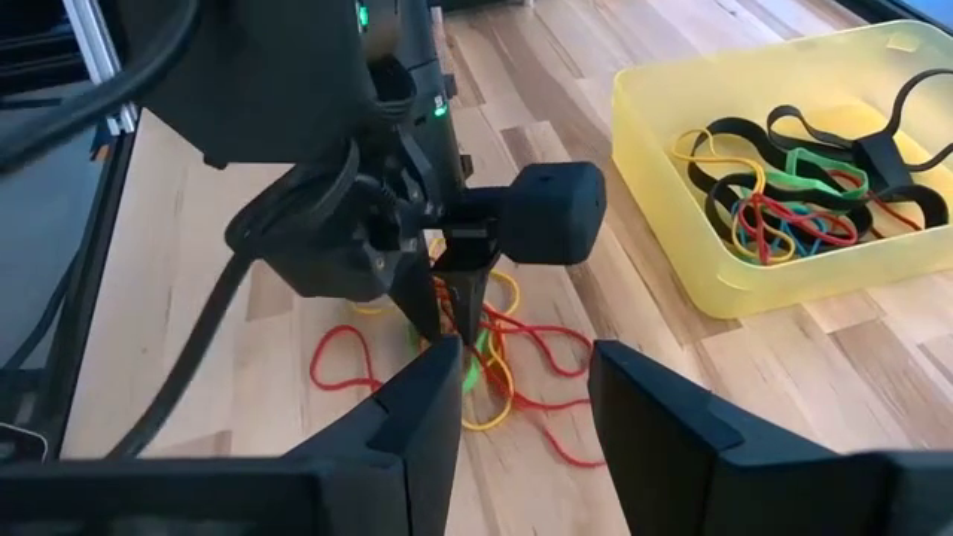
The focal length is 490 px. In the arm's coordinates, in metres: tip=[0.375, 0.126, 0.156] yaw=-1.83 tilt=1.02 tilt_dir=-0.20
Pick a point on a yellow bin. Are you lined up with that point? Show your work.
Yellow bin: pixel (839, 73)
Where the gripper would land if lowered straight down: (542, 506)
Error right in the picture ~ 0.264 m
Error up in the picture ~ 0.311 m
Picture right, in the arm's axes = (cos(yaw), sin(yaw)) = (cos(-1.83), sin(-1.83)) = (-0.256, -0.967)
Picture up, in the arm's axes = (-sin(yaw), cos(yaw)) = (0.967, -0.256)
Move = error right * picture right + error up * picture up = 0.264 * (-0.256, -0.967) + 0.311 * (0.967, -0.256) = (0.233, -0.335) m
Target = tip + move = (0.375, 0.126) + (0.233, -0.335) = (0.608, -0.209) m
Length of the move = sqrt(0.233**2 + (-0.335)**2) = 0.408 m
Lined up (within 0.02 m)? 0.408 >= 0.02, so no
